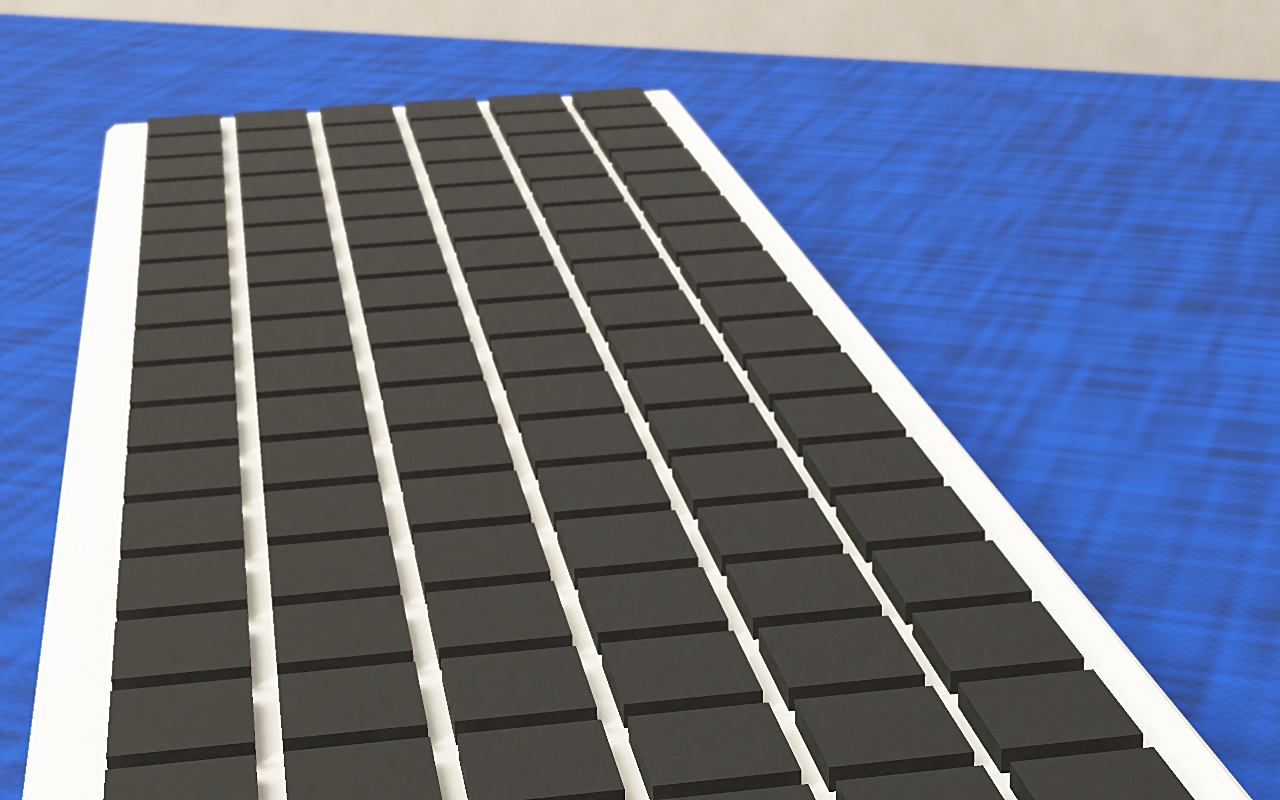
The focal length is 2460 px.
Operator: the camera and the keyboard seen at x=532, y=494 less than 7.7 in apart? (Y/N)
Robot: N
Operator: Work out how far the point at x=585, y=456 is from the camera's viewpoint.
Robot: 13.7 in
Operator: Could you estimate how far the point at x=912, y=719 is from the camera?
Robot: 10.7 in
